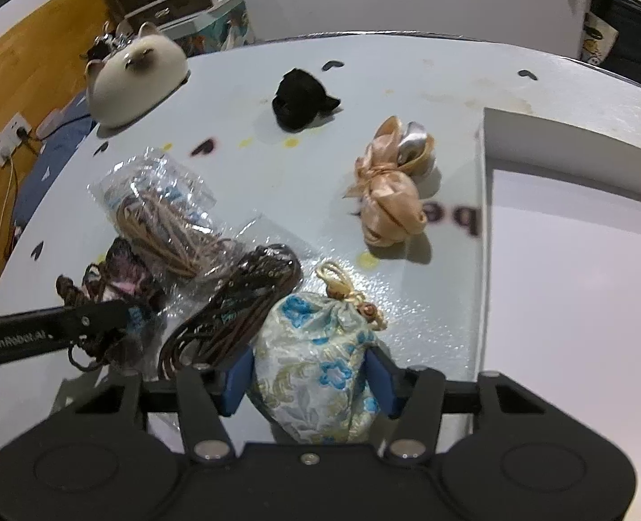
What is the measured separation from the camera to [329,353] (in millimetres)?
120

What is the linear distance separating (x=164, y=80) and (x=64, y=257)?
29.7 centimetres

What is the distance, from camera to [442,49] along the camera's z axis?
1.213 ft

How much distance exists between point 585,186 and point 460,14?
914mm

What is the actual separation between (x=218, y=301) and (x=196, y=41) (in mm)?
896

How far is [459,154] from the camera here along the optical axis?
0.865 feet

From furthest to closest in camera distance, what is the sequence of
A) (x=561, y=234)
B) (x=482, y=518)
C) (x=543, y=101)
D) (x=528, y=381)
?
(x=543, y=101) > (x=561, y=234) > (x=528, y=381) > (x=482, y=518)

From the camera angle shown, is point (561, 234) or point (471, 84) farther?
point (471, 84)

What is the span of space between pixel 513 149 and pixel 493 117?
0.035 meters

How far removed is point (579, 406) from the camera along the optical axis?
14.3cm

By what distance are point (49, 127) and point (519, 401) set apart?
123.3 centimetres

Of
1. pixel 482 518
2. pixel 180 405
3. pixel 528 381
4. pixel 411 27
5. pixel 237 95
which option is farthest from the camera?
pixel 411 27

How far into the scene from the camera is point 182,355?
0.199 meters

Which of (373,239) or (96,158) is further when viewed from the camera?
(96,158)

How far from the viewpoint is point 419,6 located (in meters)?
0.787

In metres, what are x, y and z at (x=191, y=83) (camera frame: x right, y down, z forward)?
(-0.201, -0.281, 0.443)

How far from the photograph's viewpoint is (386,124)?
23.5cm

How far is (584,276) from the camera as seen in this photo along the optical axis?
18.3 cm

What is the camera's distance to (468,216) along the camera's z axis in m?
0.230

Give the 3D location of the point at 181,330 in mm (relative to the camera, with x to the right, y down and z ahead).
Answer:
(-91, 46, 202)

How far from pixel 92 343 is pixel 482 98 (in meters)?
0.419

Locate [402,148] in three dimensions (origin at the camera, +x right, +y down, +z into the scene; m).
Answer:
(0.060, -0.082, 0.228)
